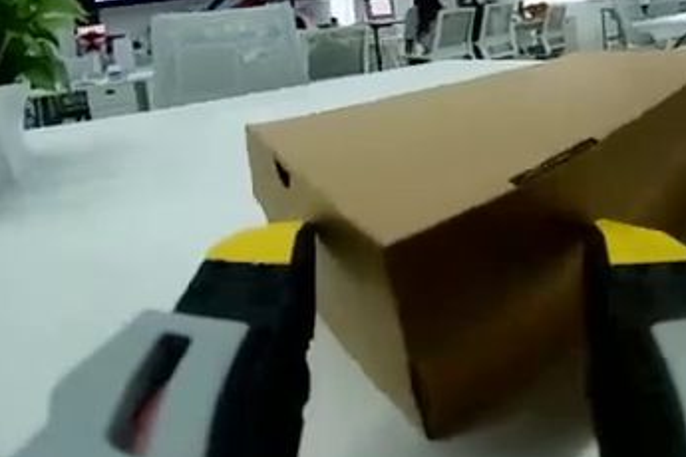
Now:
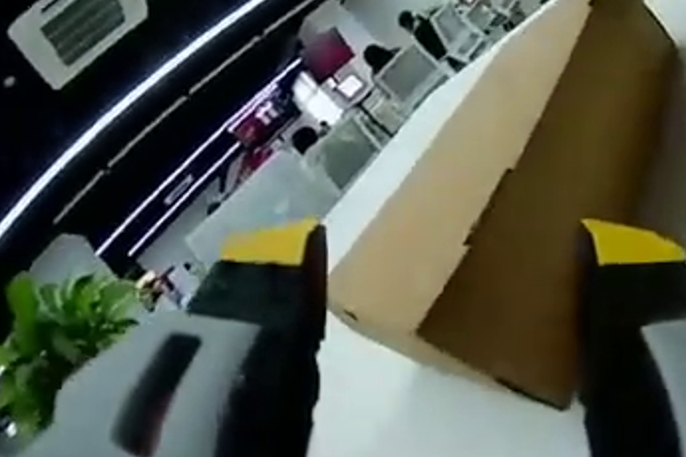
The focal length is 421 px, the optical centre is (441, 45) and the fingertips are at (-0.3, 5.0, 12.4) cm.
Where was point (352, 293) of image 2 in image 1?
[306, 154]
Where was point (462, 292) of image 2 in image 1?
[449, 239]
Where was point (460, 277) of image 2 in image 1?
[459, 222]
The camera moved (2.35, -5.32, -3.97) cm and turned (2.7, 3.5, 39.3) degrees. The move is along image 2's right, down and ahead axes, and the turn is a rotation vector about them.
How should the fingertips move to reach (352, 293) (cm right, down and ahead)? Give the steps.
In image 1: (306, 154)
Lens distortion: too large to triangulate
Depth by eye ≈ 19.6 cm
Right of the camera ≈ -4.8 cm
Down from the camera ≈ 13.4 cm
From the fingertips = (right, down, depth) - fingertips = (-4.8, 13.4, 19.6) - (-0.3, 5.0, 12.4) = (-4.5, 8.4, 7.2) cm
Between the fingers? no
